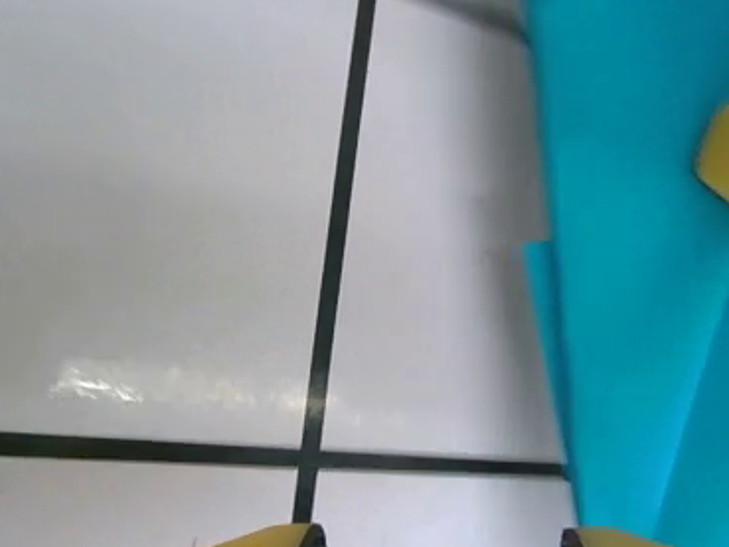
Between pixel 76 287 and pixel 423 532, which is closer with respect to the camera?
pixel 76 287

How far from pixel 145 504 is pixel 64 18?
84 mm

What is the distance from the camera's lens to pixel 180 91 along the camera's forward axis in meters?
0.145

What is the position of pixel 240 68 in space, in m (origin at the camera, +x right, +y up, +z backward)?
(-0.023, 0.039, -0.150)

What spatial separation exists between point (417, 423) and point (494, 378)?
2.1 cm

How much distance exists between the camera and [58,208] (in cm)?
13.5

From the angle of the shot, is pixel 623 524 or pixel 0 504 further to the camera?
pixel 623 524

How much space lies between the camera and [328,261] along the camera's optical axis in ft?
0.509

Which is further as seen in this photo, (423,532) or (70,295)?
(423,532)

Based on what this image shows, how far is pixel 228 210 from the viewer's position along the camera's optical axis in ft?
0.483

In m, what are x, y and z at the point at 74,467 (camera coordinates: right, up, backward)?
(-0.048, -0.032, -0.134)

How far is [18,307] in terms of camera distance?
13.2 cm

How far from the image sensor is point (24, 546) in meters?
0.130

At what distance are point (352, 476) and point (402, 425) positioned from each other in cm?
1.5

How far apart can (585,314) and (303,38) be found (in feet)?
0.254

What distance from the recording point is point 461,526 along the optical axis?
0.165m

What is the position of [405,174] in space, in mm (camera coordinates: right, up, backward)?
(9, 21, -164)

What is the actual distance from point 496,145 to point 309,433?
0.248ft

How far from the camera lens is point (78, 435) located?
0.134 m

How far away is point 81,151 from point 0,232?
1.9cm

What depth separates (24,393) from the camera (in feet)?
0.430
